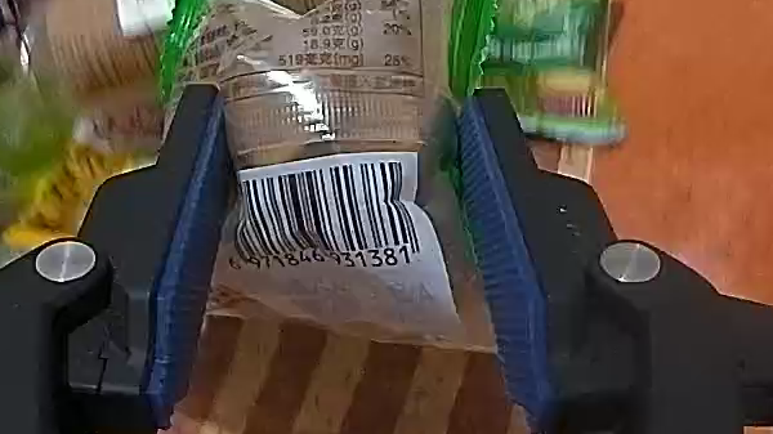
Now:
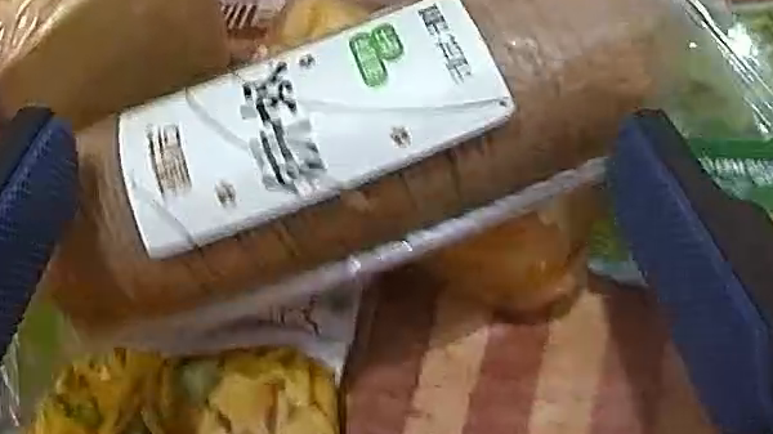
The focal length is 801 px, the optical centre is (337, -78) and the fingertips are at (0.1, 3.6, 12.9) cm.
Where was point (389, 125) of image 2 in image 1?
out of view
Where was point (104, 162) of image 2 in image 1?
out of view
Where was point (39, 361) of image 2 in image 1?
[51, 138]
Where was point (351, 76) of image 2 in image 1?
out of view
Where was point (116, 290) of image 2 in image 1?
[102, 68]
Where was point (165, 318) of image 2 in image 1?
[130, 92]
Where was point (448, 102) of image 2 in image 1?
out of view
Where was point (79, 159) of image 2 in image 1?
out of view
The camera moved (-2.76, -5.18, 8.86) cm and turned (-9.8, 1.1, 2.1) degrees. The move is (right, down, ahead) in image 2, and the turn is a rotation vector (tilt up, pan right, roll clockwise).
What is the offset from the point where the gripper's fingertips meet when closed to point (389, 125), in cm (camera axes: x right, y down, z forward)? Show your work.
In image 1: out of view, so can't triangulate
Estimated depth: about 11.1 cm
Right of the camera = (x - centre x) * depth / focal length = (389 - 337) * 11.1 / 801 = 0.7 cm
Down from the camera = (y - centre y) * depth / focal length = (125 - (-78)) * 11.1 / 801 = 2.8 cm
From the fingertips = (right, down, depth) - fingertips = (0.7, 2.8, 11.1) - (0.1, 3.6, 12.9) = (0.6, -0.8, -1.8) cm
Between the fingers? maybe
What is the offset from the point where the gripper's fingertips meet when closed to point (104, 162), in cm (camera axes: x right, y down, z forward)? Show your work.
In image 1: out of view, so can't triangulate
Estimated depth: about 11.6 cm
Right of the camera: about -3.6 cm
Down from the camera: about 3.7 cm
From the fingertips = (right, down, depth) - fingertips = (-3.6, 3.7, 11.6) - (0.1, 3.6, 12.9) = (-3.7, 0.1, -1.3) cm
Between the fingers? maybe
